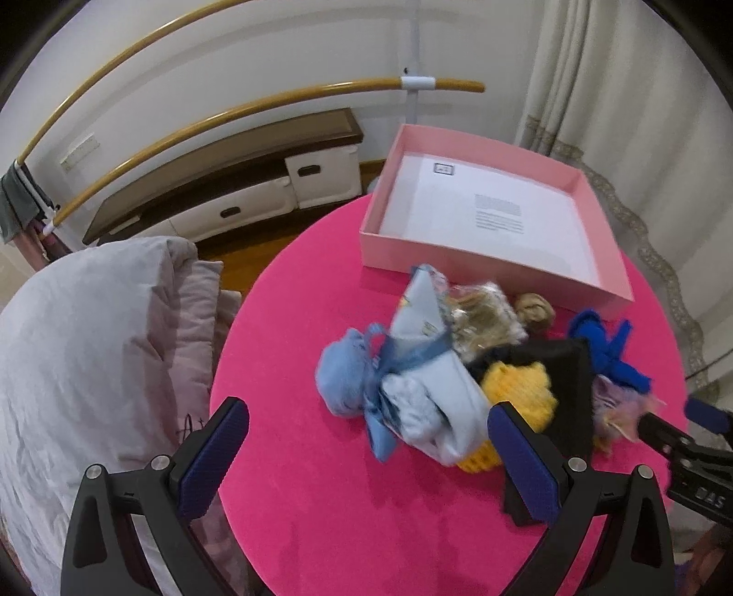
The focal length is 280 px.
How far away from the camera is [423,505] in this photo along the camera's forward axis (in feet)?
0.80

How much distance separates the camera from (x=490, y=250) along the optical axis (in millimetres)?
355
